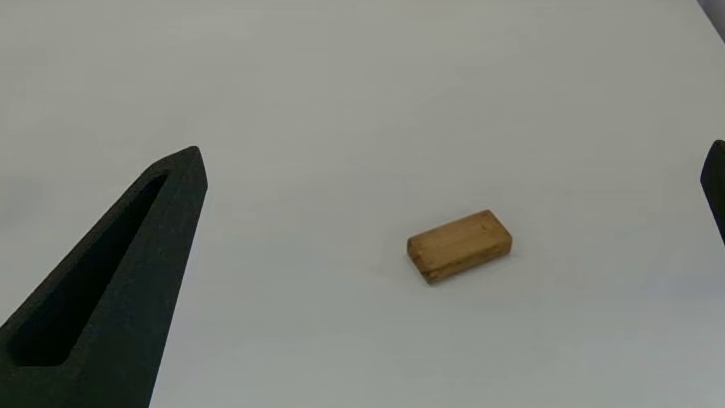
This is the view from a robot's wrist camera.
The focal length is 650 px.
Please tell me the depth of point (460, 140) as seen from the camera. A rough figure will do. The camera sees point (460, 140) at a depth of 51 centimetres.
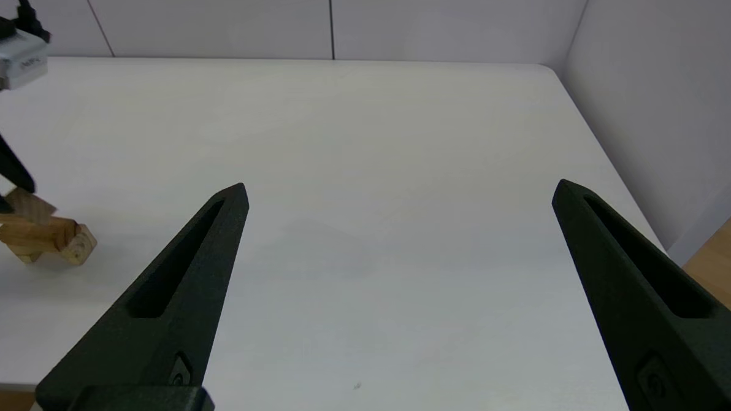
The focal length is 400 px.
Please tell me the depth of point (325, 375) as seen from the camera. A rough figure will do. The camera sees point (325, 375) at a depth of 31 centimetres.
